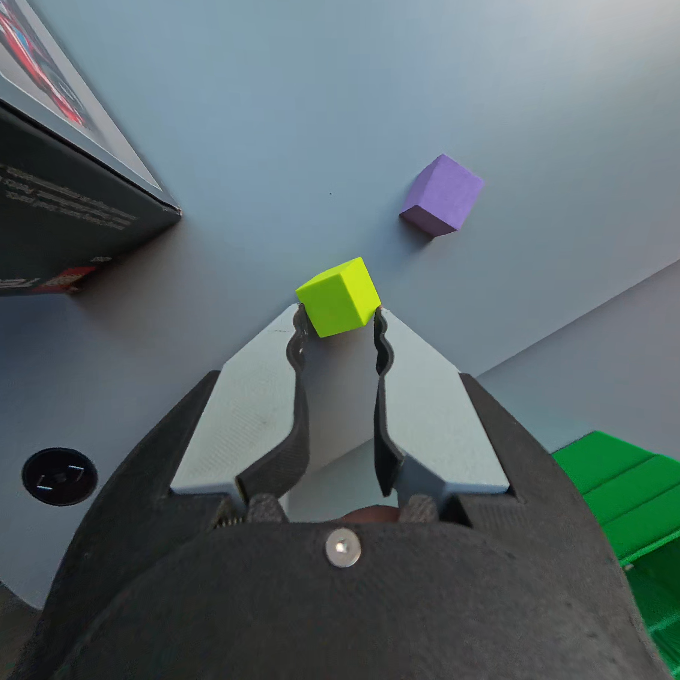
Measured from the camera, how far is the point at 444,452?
70 mm

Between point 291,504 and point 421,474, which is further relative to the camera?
point 291,504

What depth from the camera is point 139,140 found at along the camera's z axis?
0.459 ft

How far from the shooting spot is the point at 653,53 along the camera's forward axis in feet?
0.550

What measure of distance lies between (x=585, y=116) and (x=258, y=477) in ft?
0.797

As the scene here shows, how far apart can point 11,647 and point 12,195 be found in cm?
150.8

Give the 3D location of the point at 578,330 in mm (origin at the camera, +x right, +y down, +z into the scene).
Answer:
(211, -8, 266)

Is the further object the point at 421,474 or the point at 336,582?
the point at 421,474

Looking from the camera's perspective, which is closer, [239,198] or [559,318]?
[239,198]

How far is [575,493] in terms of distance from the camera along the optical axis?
62mm

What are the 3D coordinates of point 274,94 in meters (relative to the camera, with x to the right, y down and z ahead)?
(-0.031, -0.117, 0.145)

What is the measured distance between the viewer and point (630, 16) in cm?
16.2

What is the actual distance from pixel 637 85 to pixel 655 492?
266mm

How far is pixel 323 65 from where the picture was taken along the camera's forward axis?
14.5cm

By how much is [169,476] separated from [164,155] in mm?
147

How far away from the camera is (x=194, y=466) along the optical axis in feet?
0.218

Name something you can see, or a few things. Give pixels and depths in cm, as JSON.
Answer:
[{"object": "round black grommet", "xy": [59, 476], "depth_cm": 16.4}, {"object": "dark printed box", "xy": [59, 221], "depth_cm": 9.0}, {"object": "green bin", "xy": [644, 506], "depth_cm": 21.2}]

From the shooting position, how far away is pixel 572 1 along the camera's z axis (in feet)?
0.512
